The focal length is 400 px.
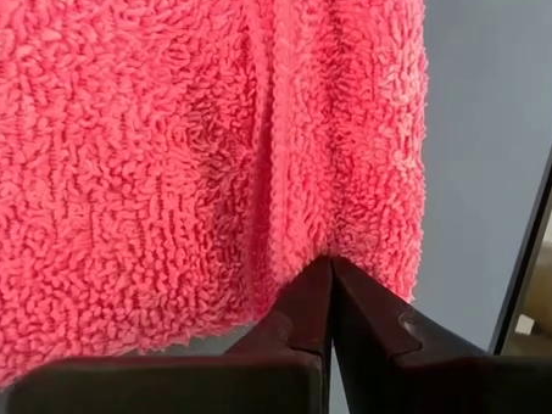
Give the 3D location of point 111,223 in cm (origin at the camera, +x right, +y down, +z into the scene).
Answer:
(-3.9, 0.4, 9.4)

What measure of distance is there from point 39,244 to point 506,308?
0.607 ft

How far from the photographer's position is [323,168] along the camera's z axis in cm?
11.1

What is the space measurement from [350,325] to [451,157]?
9.2 centimetres

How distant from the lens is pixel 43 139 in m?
0.086

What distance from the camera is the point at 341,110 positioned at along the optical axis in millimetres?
111

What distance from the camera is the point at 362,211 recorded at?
110mm

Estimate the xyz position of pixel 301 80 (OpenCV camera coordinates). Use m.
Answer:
(0.007, -0.034, 0.106)

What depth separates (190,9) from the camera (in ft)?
0.305

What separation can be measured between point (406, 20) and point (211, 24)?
0.051m

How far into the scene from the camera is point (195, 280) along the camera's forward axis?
0.104m

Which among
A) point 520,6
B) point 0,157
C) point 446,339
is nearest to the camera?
point 446,339

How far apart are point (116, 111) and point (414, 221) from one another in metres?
0.082

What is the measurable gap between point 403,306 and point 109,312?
6.8 centimetres

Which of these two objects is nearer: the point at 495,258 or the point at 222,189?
the point at 222,189

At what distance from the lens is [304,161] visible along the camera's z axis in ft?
0.351

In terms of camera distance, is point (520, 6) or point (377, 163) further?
point (520, 6)

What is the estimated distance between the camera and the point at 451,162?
14.4 cm

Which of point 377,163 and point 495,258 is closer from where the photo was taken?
point 377,163

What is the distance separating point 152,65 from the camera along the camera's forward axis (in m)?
0.094

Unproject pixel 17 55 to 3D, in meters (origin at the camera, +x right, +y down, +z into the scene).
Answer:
(-0.053, -0.031, 0.082)

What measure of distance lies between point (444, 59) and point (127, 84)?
0.349 ft

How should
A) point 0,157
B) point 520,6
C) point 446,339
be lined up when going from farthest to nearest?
point 520,6 → point 0,157 → point 446,339
